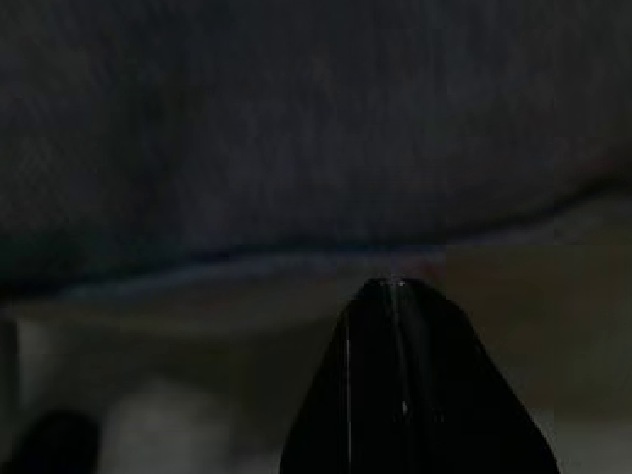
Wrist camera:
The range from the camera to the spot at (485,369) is 8.3cm.
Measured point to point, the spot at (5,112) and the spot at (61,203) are 1.7cm apart.
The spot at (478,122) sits 11.1cm from the camera.
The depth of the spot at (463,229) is 12.4cm.
